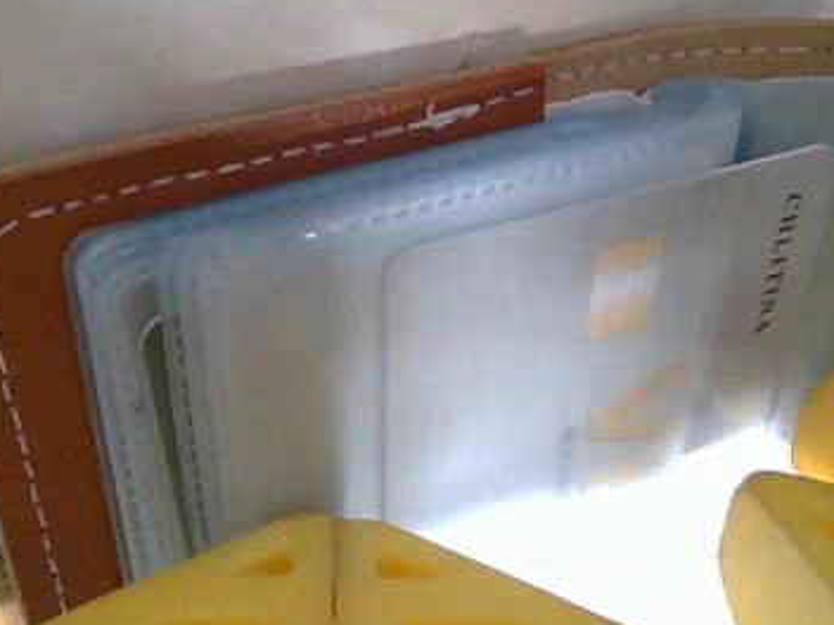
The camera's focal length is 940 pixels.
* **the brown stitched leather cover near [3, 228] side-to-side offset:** 26 mm left
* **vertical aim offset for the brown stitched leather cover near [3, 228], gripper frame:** 40 mm up
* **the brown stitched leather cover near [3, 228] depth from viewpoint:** 72 mm
